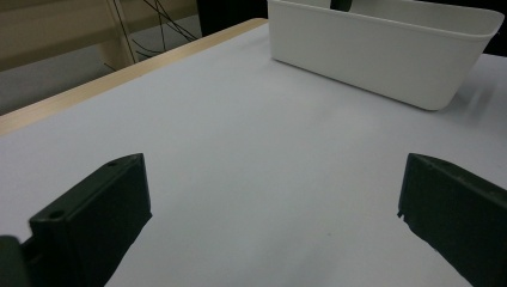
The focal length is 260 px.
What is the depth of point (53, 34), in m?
1.302
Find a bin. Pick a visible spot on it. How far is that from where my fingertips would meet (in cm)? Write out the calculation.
Where the fingertips would meet: at (275, 160), depth ≈ 11.4 cm
Bin: at (383, 48), depth ≈ 31.0 cm
Forward = object depth − fingertip depth = 31.0 − 11.4 = 19.6 cm
Right of the fingertips ≈ 14.6 cm
Down from the fingertips ≈ -12.2 cm
Straight-line distance = √(forward² + right² + down²) = √(19.6² + 14.6² + (-12.2)²) = 27.3 cm
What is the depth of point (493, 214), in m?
0.061
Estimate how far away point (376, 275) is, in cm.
18.0
